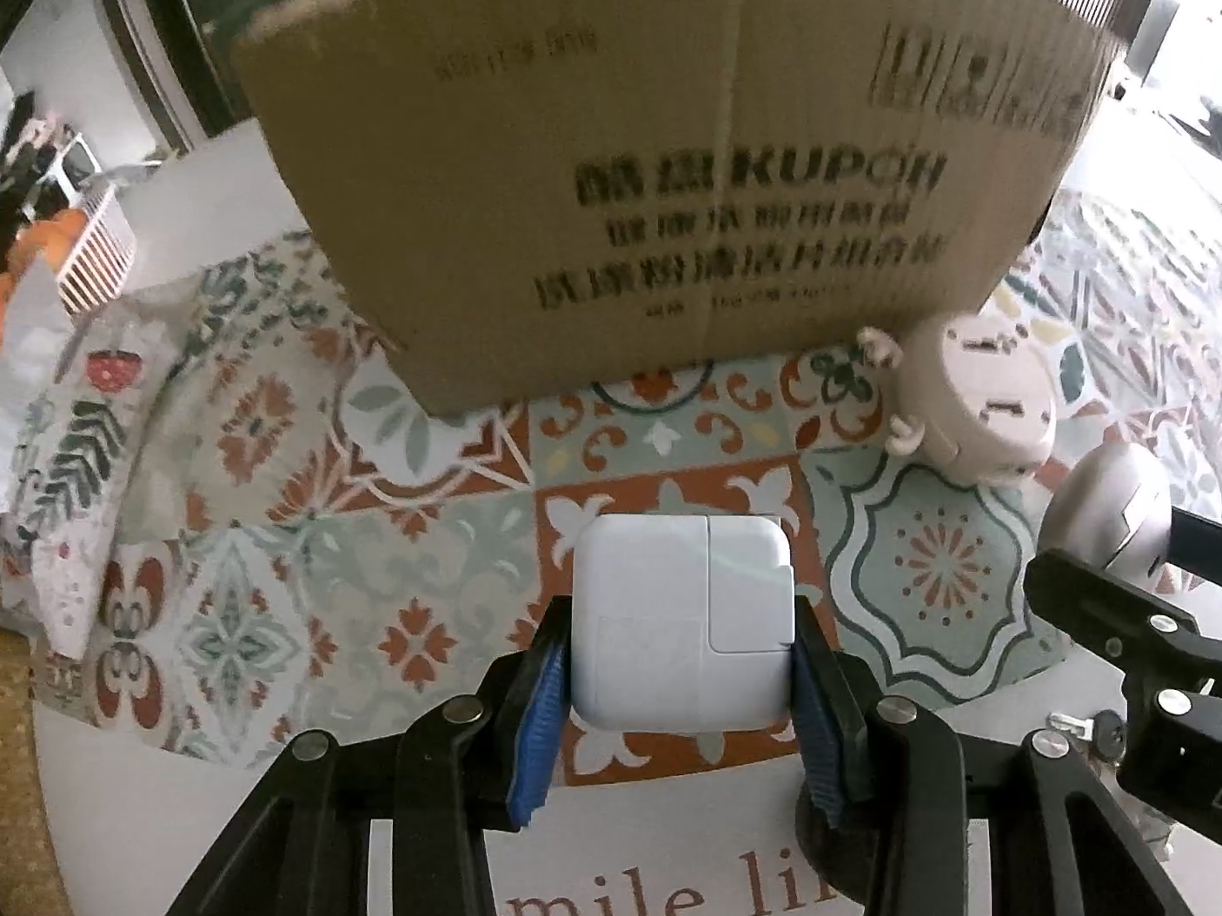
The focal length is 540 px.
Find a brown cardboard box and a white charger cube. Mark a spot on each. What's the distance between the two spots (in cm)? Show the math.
Brown cardboard box: at (604, 142), depth ≈ 10.0 cm
White charger cube: at (681, 605), depth ≈ 9.9 cm
Offset across the image ≈ 9.9 cm
Depth offset = 10.0 - 9.9 = 0.1 cm
Distance = sqrt(offset across the image^2 + depth offset^2) = sqrt(9.9^2 + 0.1^2) = 9.9 cm
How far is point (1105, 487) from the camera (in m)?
0.113
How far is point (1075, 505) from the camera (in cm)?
11.6
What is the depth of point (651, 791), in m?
0.143
